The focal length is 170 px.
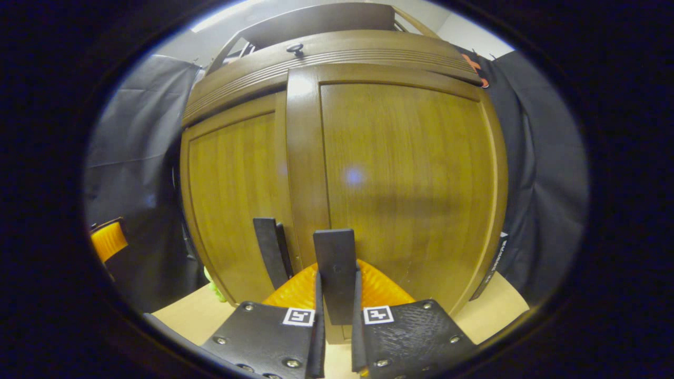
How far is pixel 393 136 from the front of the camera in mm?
141

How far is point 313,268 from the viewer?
0.119 metres

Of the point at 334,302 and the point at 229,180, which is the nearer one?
the point at 334,302

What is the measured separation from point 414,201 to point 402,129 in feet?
0.258

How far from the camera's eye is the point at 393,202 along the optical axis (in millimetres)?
152

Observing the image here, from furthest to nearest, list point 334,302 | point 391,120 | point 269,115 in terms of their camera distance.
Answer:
point 269,115 → point 391,120 → point 334,302

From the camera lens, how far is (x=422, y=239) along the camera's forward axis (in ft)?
0.517

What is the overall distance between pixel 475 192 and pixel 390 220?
11.0cm

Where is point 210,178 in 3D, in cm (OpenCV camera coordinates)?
(-21.1, -2.9, 22.4)

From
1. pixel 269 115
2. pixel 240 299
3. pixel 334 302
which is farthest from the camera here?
pixel 240 299

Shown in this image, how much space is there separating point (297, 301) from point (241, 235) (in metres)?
0.200

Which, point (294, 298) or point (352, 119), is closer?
point (294, 298)

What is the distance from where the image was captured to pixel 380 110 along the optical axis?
0.135m

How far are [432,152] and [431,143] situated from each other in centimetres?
1.0

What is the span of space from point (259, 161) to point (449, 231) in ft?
0.830

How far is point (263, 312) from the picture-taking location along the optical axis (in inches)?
2.18

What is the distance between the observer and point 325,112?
0.137 metres

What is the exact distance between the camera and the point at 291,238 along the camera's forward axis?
0.650ft

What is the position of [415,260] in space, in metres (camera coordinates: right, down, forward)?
(0.088, 0.086, 0.163)

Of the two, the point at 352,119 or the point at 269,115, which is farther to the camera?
the point at 269,115

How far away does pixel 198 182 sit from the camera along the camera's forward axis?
230 millimetres

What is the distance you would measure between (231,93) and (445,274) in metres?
0.434

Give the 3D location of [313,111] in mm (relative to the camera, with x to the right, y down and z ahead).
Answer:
(-22, -84, 136)
